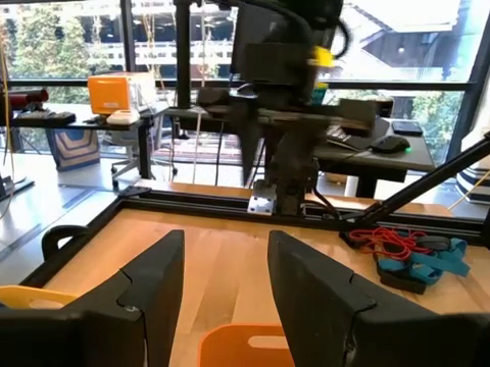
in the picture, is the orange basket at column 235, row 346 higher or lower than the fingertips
Lower.
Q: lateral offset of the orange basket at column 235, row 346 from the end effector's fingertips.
Right by 0.024 m.
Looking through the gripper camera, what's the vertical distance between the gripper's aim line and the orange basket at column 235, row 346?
Down by 0.198 m.
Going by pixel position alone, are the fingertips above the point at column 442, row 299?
Yes.
